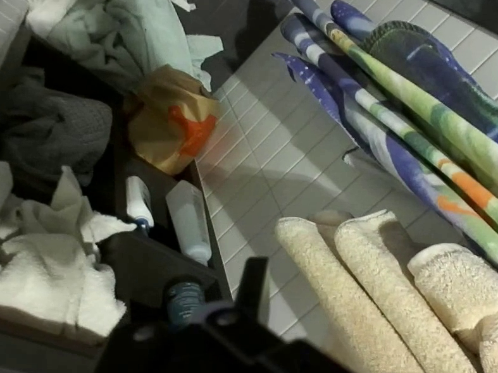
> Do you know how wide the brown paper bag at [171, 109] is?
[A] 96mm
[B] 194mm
B
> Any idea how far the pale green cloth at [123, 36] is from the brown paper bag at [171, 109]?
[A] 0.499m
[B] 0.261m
B
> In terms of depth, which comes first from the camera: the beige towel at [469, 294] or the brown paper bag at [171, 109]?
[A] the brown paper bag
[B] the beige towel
B
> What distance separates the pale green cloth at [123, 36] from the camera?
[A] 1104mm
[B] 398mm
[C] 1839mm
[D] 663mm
A
